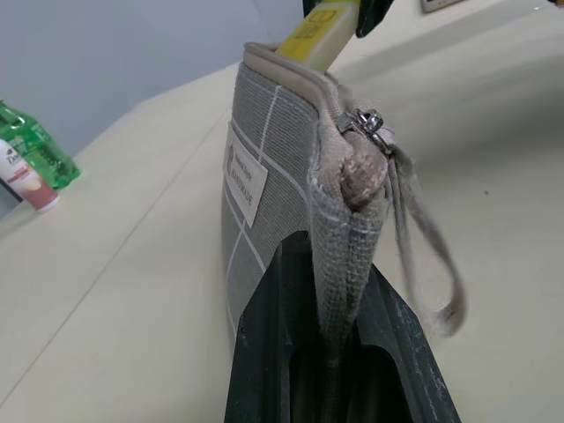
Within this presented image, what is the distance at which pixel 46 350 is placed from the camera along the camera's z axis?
259 millimetres

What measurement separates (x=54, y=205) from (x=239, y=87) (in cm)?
49.5

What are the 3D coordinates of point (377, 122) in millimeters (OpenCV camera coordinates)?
(22, -22, 82)

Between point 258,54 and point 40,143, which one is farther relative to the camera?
point 40,143

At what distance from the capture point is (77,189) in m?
0.541

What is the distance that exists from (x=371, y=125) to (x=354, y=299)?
40 mm

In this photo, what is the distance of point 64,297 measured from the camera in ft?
1.003

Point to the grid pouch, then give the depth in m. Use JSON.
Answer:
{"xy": [272, 167], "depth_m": 0.127}

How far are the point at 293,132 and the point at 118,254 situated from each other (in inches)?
10.65

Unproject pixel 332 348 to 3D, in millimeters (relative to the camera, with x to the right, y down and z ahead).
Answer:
(9, 23, 62)

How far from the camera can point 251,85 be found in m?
0.144

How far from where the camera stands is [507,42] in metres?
0.316

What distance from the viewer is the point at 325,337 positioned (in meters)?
0.061

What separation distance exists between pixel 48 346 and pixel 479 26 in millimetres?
505

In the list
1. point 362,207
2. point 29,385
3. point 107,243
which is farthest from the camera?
point 107,243

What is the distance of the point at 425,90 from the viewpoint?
12.16 inches

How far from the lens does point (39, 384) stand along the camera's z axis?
0.765ft
